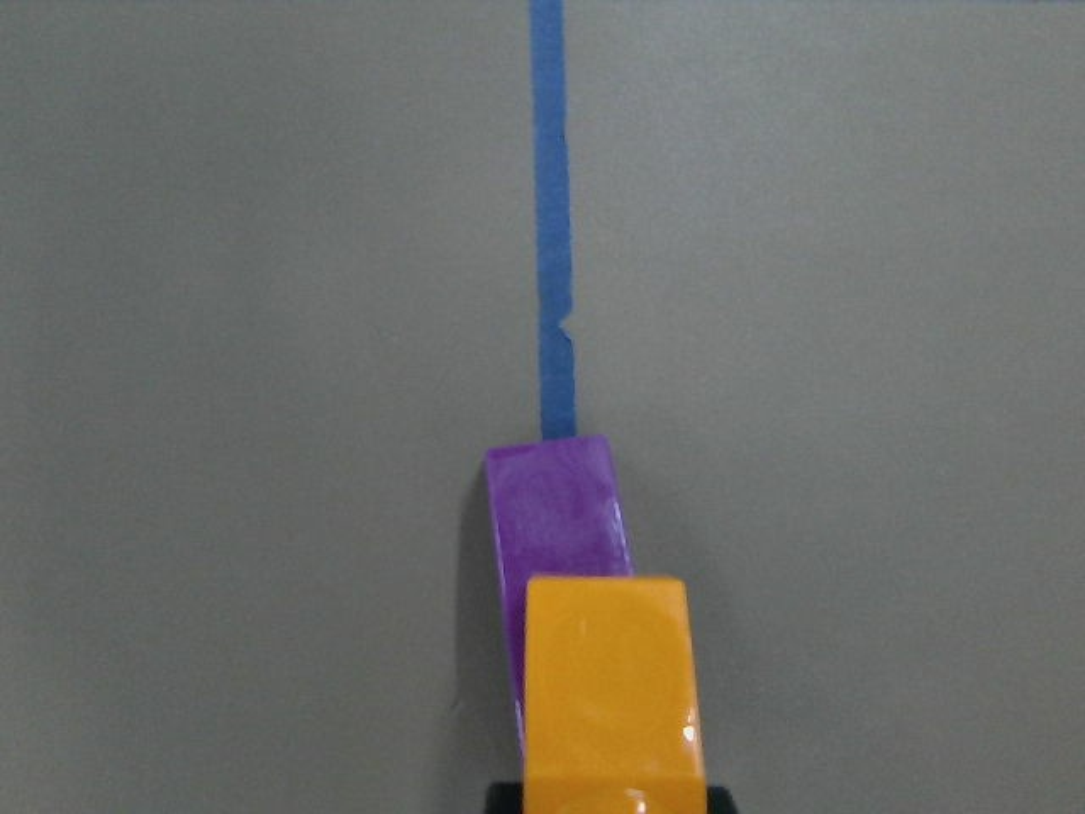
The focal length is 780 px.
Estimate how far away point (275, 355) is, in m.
0.214
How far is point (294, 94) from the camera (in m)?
0.224
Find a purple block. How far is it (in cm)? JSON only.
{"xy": [555, 509], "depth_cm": 19.2}
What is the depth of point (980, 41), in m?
0.238
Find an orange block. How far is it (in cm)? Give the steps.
Location: (612, 745)
Edges: (526, 695), (695, 695)
Span in the image = 695 − 526 = 169 px
Real span ≈ 3.2 cm
Distance = focal length × real span ÷ span in the image = 780 × 3.2 ÷ 169 = 14.8 cm
